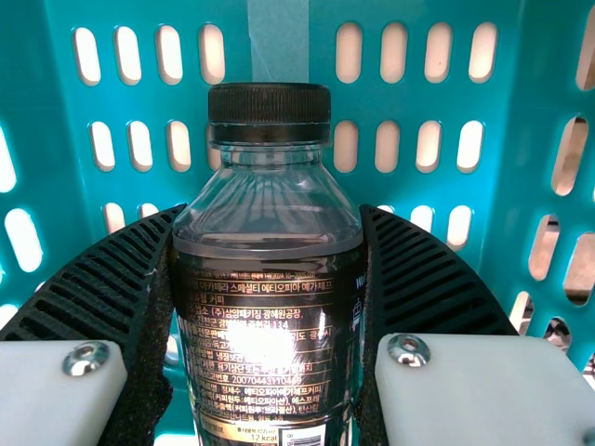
Q1. Sweeping a ruler's edge top-to-bottom across the picture, which object does it meet first, the black cap seen at (277, 113) or the bottle seen at (267, 260)?
Options: the black cap | the bottle
A1. the black cap

Q2. For someone standing in front of the camera and facing it, is the basket seen at (463, 99) to their right or left?
Options: left | right
A2. left

